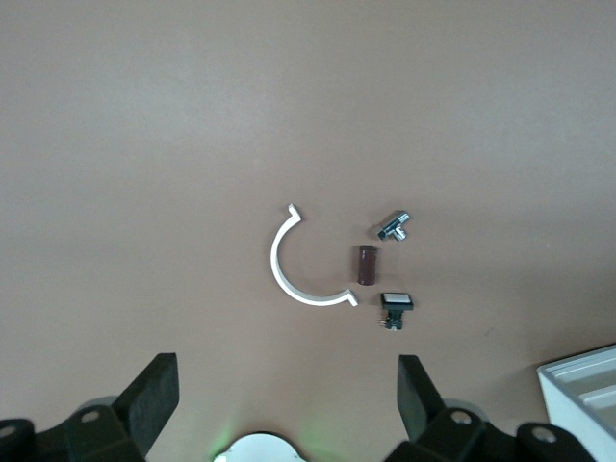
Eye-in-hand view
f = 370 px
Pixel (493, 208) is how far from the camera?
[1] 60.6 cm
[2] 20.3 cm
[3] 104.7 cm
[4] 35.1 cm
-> 1
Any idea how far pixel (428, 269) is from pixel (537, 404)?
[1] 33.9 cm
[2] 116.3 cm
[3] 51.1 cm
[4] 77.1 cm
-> 1
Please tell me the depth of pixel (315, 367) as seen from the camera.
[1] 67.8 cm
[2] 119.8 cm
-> 1
